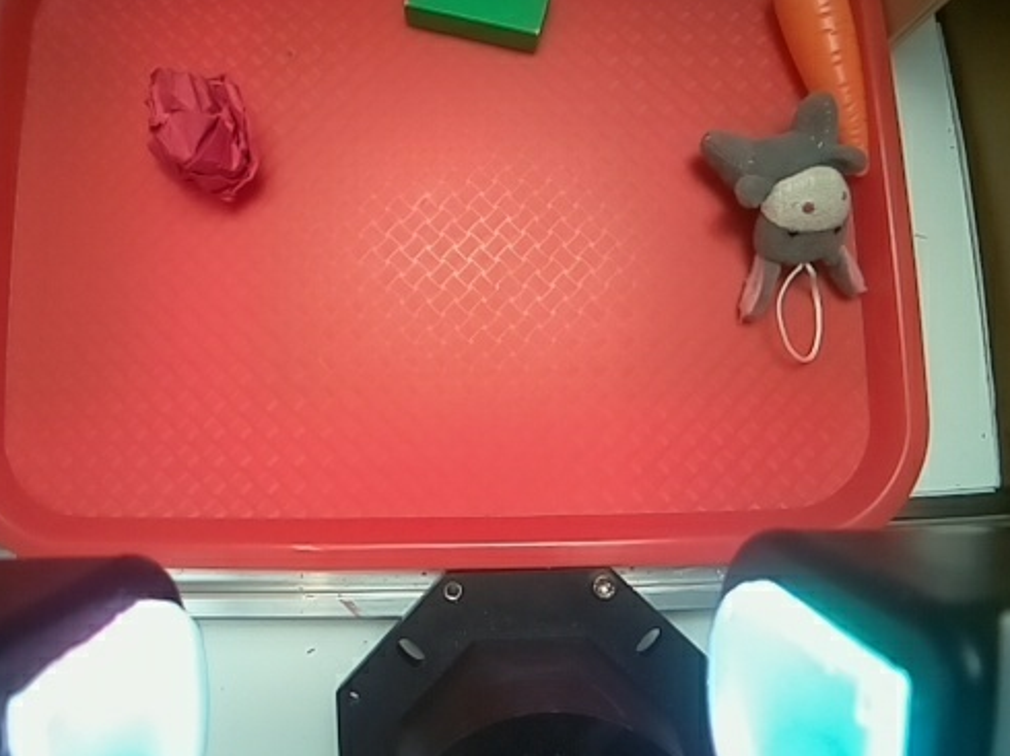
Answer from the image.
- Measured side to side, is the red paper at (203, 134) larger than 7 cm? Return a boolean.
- false
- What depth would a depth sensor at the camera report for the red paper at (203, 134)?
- around 29.1 cm
